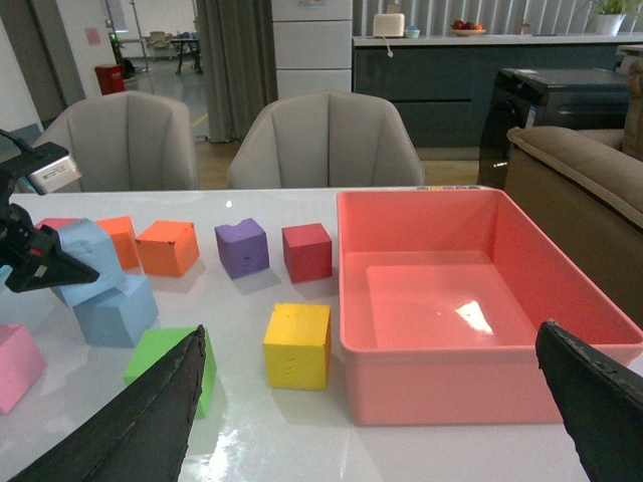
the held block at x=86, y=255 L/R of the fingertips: Left.
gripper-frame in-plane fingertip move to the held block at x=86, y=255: 24.7 cm left, then 13.9 cm down.
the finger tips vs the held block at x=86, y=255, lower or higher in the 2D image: Lower.
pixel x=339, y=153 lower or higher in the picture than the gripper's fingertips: Higher.
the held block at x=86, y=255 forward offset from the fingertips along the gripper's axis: 26.6 cm.
